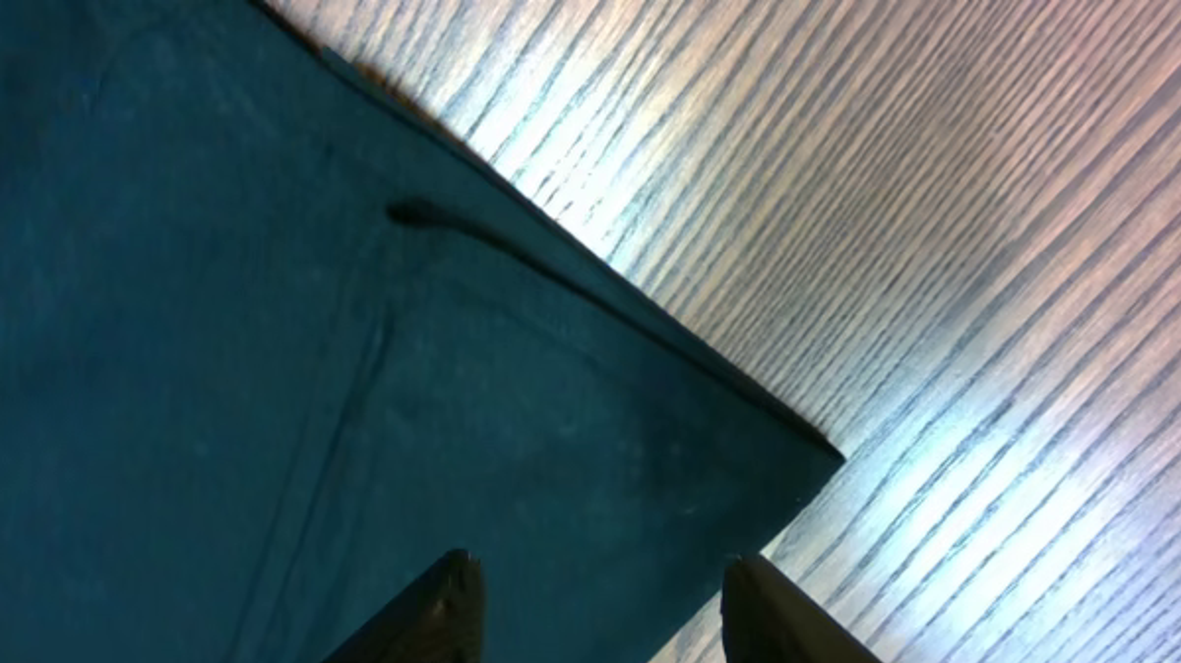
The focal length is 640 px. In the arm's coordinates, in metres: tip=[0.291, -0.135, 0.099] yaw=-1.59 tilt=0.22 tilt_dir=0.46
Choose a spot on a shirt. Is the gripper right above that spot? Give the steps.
Shirt: at (626, 443)
Spot straight below the gripper: (637, 384)
Gap right in the picture: about -0.003 m
Gap up in the picture: about -0.019 m
Picture right, in the arm's axes = (cos(yaw), sin(yaw)) = (cos(-1.59), sin(-1.59)) = (-0.019, -1.000)
Picture up, in the arm's axes = (-sin(yaw), cos(yaw)) = (1.000, -0.019)
Move = gap right * picture right + gap up * picture up = -0.003 * (-0.019, -1.000) + (-0.019) * (1.000, -0.019) = (-0.019, 0.003) m
New position = tip + move = (0.291, -0.135) + (-0.019, 0.003) = (0.272, -0.132) m
Distance to move = sqrt((-0.019)^2 + 0.003^2) = 0.019 m
Lined up (within 0.02 m)? 0.019 < 0.02, so yes
